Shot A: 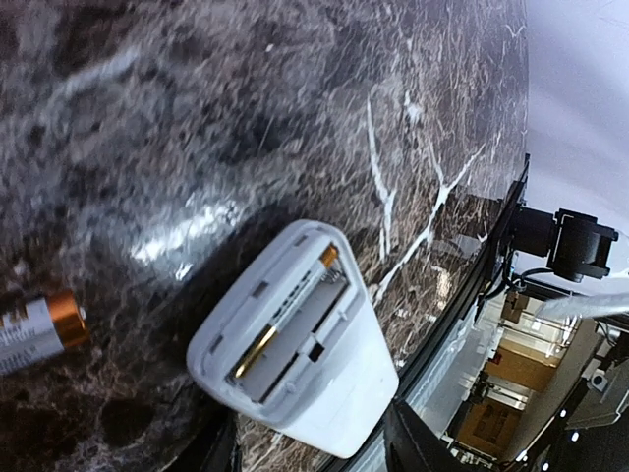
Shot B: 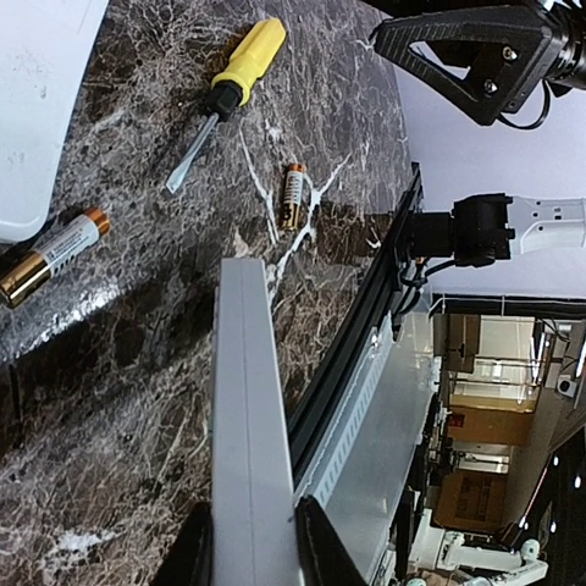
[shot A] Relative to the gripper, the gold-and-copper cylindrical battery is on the left.
